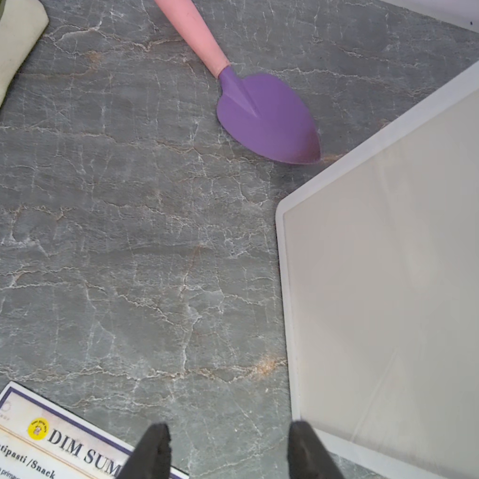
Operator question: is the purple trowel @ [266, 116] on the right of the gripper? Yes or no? Yes
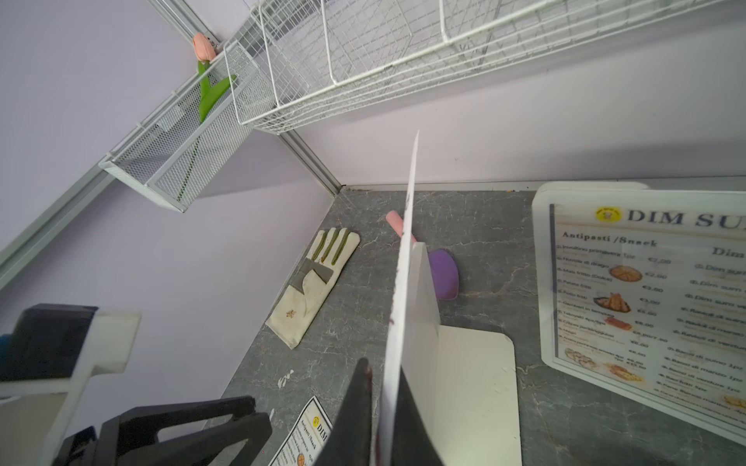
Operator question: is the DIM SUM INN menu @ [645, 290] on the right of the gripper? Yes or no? Yes
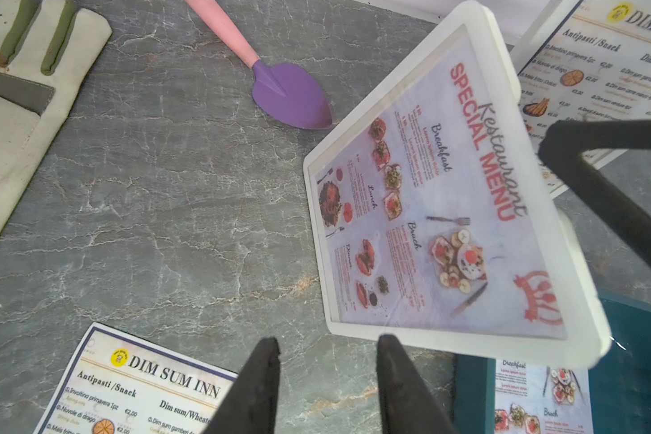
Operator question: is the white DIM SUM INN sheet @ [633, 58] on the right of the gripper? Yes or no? Yes
